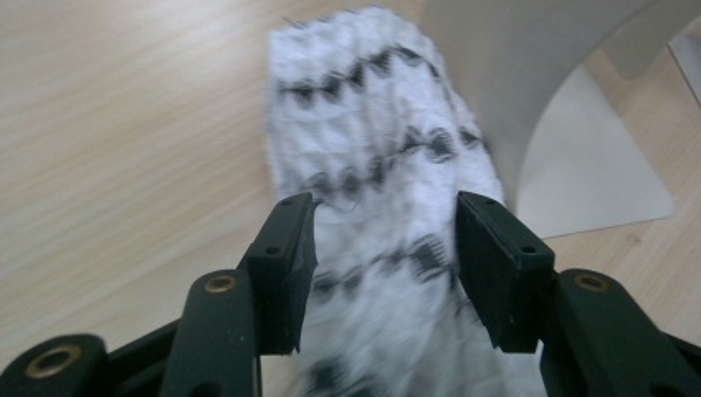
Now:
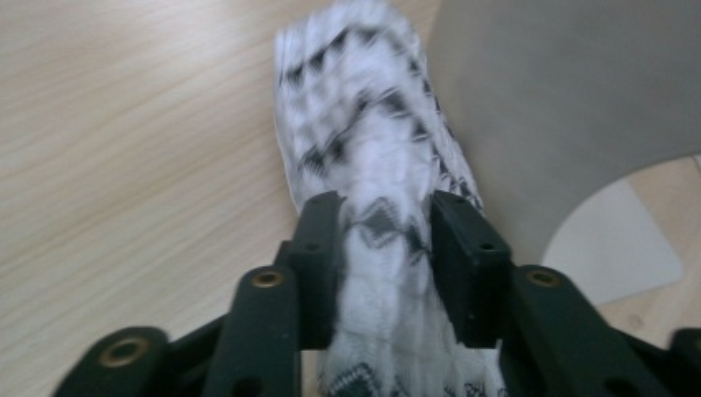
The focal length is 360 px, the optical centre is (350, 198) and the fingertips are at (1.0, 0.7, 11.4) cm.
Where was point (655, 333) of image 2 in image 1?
[652, 250]
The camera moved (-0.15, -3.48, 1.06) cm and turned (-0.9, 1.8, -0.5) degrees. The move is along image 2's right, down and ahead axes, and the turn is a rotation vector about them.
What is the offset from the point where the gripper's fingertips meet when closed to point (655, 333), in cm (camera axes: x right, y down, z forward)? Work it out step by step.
Same point in image 1: (652, 250)
Lens distortion: small
Corrected for the turn = (652, 250) rotated by (0.9, -1.8, 0.5) degrees = (632, 246)
Parallax in y = 246 − 333 = -87 px
Pixels from centre = 246 − 198 = 48 px
Depth = (focal length × move down − pixels from centre × move ahead) / parallax = (360 × (-3.48) − 48 × 1.06) / (-87) = (-1252.8 − 50.88) / (-87) = -1303.68 / (-87) = 15.0 cm
Right of the camera = (x − centre x) × depth / focal length = (655 − 350) × 15.0 / 360 = 12.7 cm
Down from the camera = (y − centre y) × depth / focal length = (333 − 198) × 15.0 / 360 = 5.6 cm
From the fingertips = (right, down, depth) − fingertips = (12.7, 5.6, 15.0) − (1.0, 0.7, 11.4) = (11.7, 4.9, 3.6) cm
Between the fingers? no
